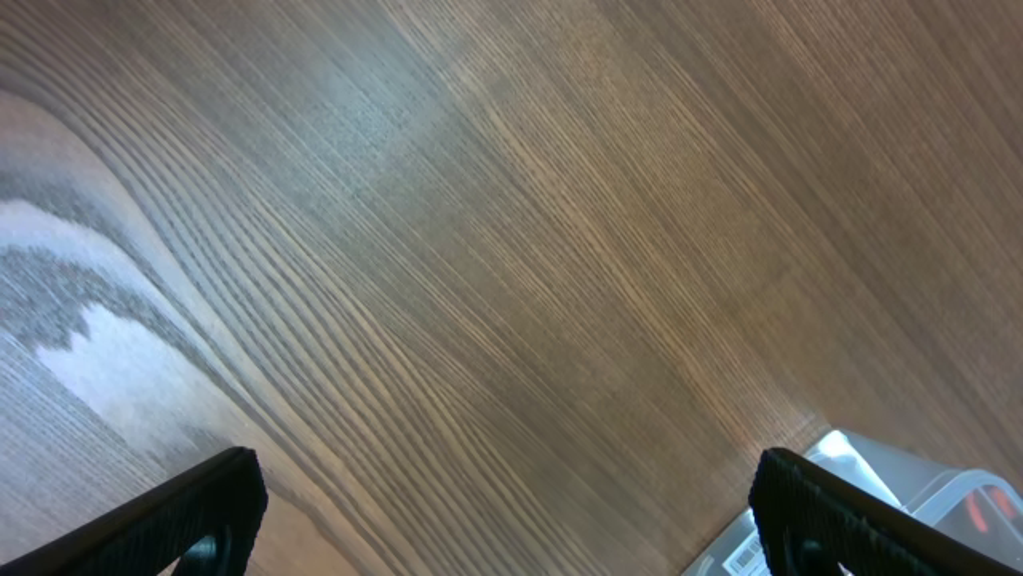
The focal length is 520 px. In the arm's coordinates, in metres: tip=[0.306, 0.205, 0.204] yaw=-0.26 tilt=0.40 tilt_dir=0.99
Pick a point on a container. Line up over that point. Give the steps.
Container: pixel (895, 490)
Where the gripper would land: (462, 317)
Error right in the picture ≈ 0.299 m
Error up in the picture ≈ -0.122 m
Picture right, in the arm's axes = (cos(yaw), sin(yaw)) = (cos(-0.26), sin(-0.26)) = (0.966, -0.257)
Picture up, in the arm's axes = (-sin(yaw), cos(yaw)) = (0.257, 0.966)
Move = error right · picture right + error up · picture up = 0.299 · (0.966, -0.257) + (-0.122) · (0.257, 0.966) = (0.257, -0.195) m
Goal = tip + move = (0.306, 0.205) + (0.257, -0.195) = (0.563, 0.010) m
Length of the move = √(0.257² + (-0.195)²) = 0.323 m
Lined up already (within 0.02 m)? 0.323 ≥ 0.02, so no
